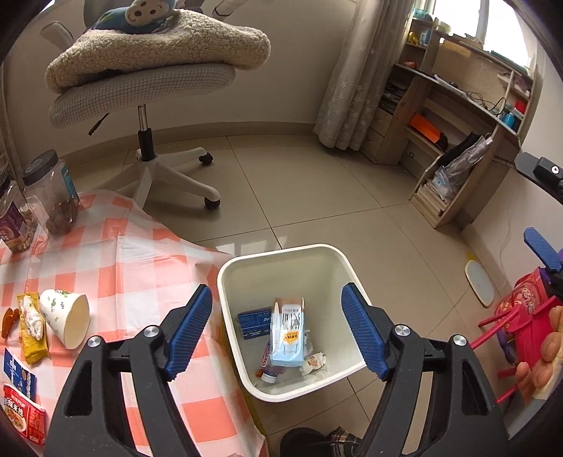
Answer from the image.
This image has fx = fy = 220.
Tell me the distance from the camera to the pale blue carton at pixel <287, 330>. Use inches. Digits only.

13.0

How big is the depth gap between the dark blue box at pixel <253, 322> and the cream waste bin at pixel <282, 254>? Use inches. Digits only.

4.2

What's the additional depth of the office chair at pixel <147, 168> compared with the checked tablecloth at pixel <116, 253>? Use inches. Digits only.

14.0

